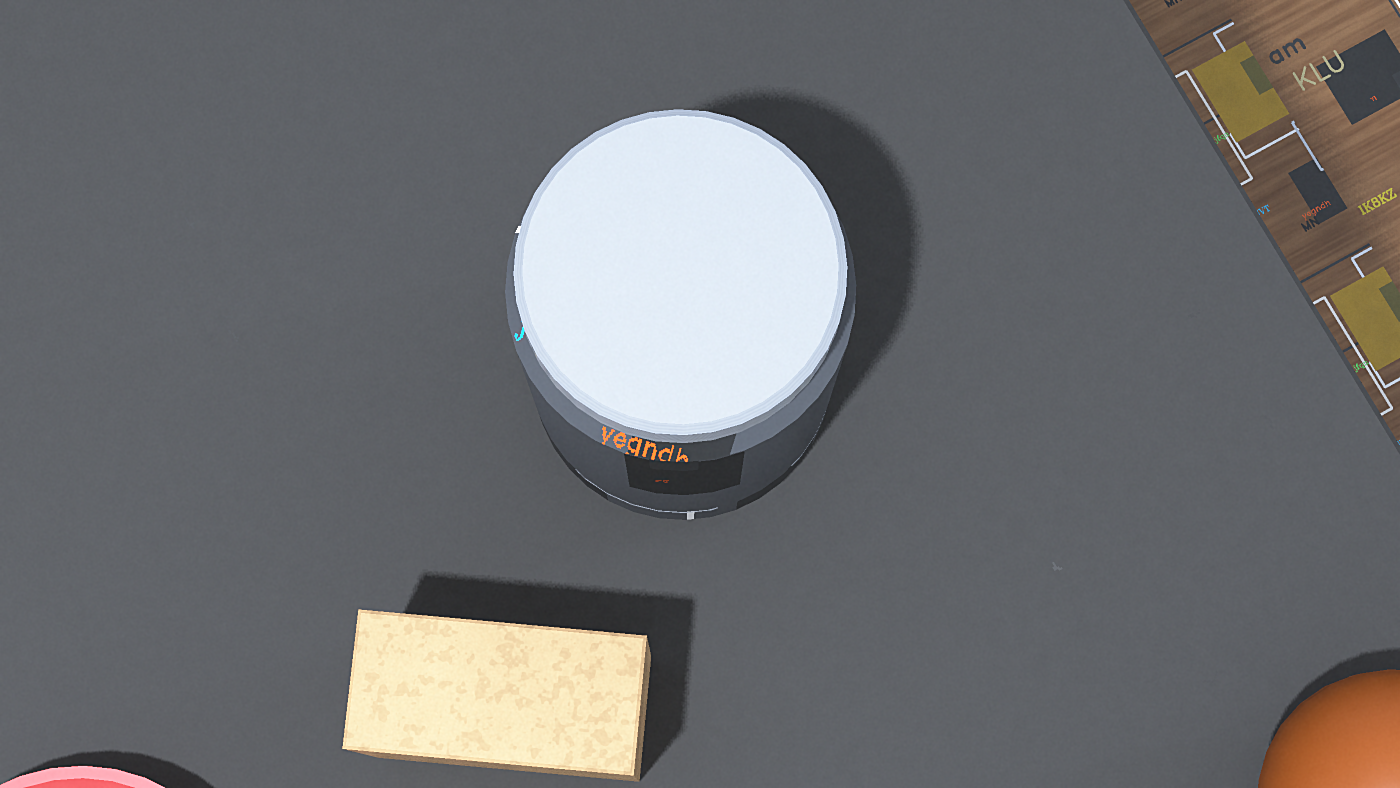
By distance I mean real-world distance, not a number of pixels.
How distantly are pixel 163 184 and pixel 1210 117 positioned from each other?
0.908m

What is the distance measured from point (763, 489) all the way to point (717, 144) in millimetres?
124

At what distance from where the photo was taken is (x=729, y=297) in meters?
0.531

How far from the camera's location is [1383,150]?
4.752 ft

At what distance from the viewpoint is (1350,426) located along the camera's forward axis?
65.6 centimetres

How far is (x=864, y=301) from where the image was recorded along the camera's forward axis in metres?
0.661

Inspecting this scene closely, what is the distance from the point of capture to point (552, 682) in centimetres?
57.3

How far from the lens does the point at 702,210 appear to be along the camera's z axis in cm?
53.4

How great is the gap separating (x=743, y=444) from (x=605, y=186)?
2.52 inches

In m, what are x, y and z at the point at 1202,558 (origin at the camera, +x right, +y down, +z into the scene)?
(0.132, 0.043, 0.650)

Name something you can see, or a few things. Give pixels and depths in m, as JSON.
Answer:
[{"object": "jar", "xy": [681, 311], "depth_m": 0.530}]

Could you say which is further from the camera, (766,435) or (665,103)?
(665,103)

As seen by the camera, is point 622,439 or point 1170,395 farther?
point 1170,395

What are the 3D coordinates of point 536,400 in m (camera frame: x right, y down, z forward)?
(-0.039, 0.002, 0.585)

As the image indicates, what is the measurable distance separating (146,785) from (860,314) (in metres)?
0.220

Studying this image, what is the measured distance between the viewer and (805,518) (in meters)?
0.651

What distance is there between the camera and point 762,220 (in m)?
0.534
